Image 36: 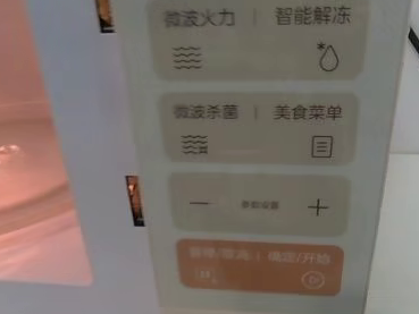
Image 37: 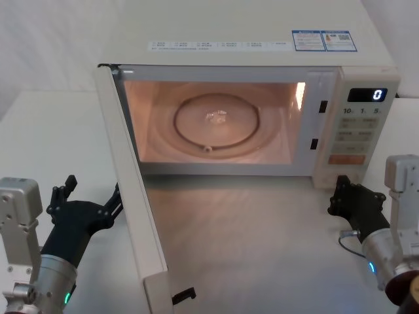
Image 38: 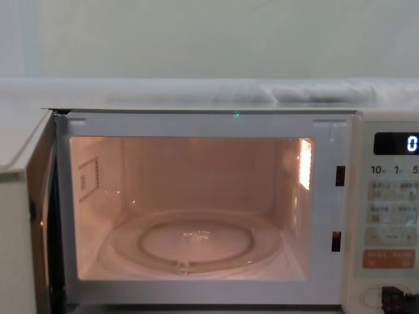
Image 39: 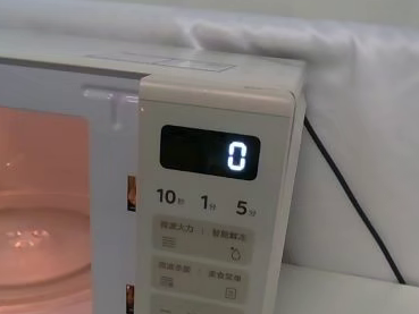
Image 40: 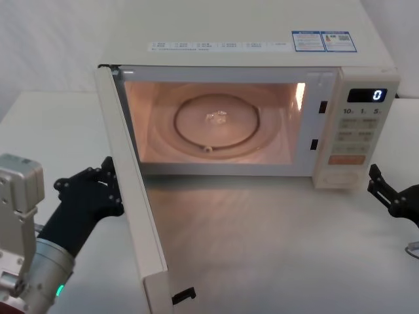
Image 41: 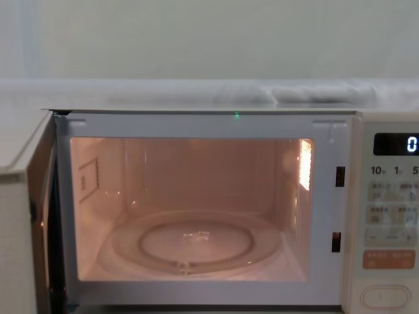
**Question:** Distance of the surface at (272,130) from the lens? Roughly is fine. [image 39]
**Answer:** 223 millimeters

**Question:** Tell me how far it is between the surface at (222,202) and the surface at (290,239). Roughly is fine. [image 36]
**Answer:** 26 millimeters

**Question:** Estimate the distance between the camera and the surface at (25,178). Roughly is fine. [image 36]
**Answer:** 310 millimeters

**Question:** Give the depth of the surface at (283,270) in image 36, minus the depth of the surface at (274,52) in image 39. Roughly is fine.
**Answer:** -323 millimeters

